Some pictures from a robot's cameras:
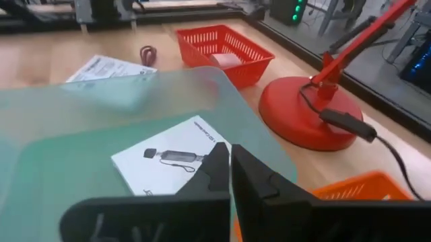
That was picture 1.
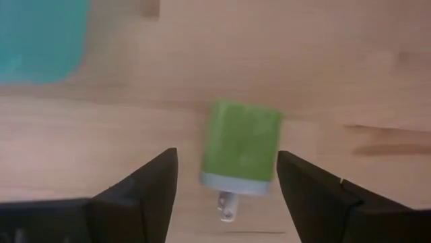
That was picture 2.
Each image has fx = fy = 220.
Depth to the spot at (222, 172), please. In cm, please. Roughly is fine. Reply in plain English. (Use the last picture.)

Roughly 10 centimetres.

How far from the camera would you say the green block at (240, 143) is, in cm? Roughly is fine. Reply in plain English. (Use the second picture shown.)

That's 10 centimetres.

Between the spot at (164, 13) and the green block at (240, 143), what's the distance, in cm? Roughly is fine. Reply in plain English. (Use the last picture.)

Roughly 8 centimetres.

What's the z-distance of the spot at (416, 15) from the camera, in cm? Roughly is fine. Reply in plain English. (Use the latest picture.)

Roughly 14 centimetres.

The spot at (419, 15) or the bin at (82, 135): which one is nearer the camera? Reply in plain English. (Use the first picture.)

Should be the bin at (82, 135).

